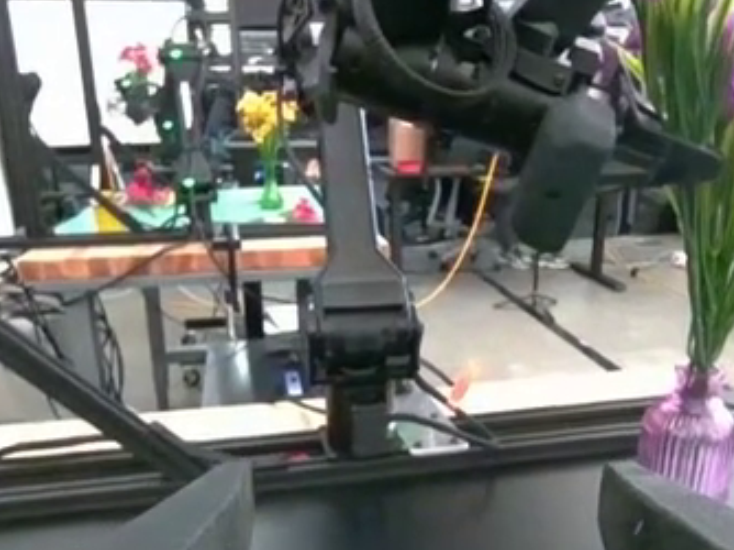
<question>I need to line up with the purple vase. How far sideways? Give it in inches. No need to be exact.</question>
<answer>right: 7</answer>
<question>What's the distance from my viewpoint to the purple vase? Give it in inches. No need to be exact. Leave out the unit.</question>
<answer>18</answer>
